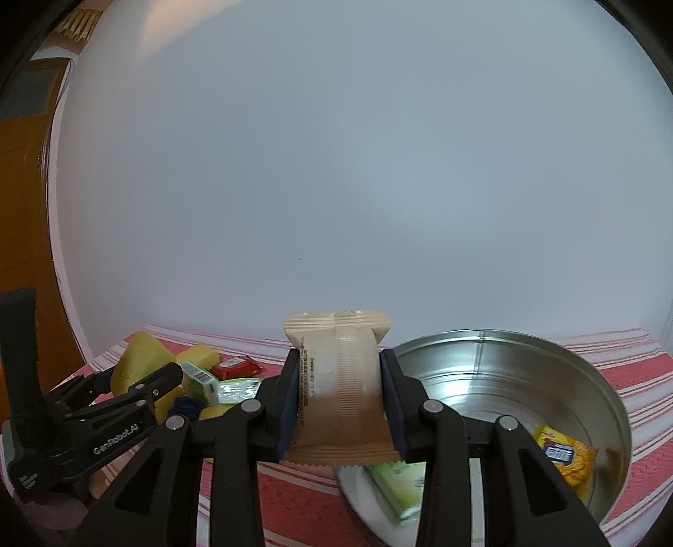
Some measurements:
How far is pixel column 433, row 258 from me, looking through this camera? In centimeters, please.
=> It's about 36.2 centimeters away.
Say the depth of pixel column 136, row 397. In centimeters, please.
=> Somewhere near 12.5 centimeters.
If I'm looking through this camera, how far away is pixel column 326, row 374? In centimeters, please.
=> 10.6 centimeters or so.
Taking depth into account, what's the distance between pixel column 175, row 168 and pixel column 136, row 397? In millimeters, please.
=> Around 434 millimeters, point to point.
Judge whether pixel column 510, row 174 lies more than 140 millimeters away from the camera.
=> Yes
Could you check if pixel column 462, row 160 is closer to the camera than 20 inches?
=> Yes
